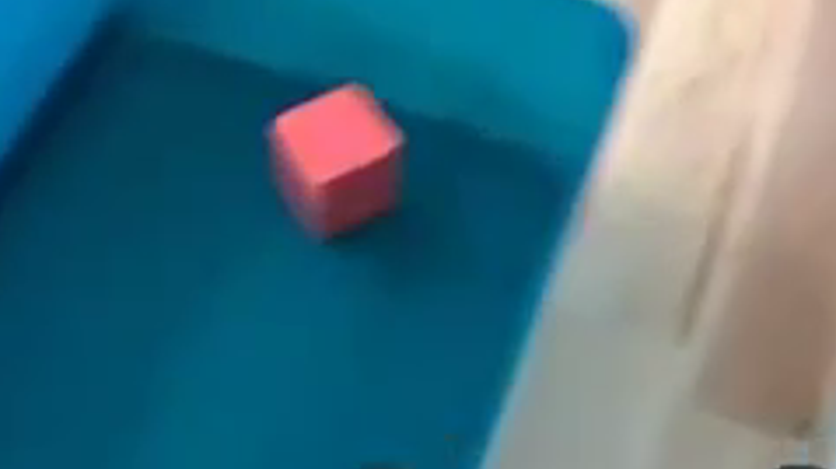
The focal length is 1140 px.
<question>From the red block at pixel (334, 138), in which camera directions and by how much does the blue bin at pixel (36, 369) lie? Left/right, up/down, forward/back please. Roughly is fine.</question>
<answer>Left 0.09 meters; down 0.07 meters; back 0.02 meters</answer>
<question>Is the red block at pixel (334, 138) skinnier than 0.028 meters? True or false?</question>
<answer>False</answer>
